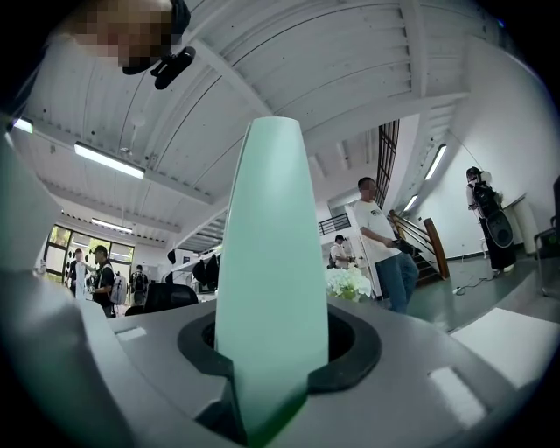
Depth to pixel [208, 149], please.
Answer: Roughly 1.59 metres
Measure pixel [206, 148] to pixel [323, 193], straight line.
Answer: Roughly 6.72 metres
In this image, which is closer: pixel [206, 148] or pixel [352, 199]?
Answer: Pixel [206, 148]
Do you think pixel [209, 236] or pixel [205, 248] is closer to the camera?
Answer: Pixel [209, 236]
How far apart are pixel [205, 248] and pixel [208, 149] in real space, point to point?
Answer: Roughly 1.78 metres
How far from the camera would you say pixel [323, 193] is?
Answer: Roughly 7.23 metres
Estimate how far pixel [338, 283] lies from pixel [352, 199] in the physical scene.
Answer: Roughly 7.98 metres
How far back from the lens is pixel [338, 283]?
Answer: Roughly 0.30 metres
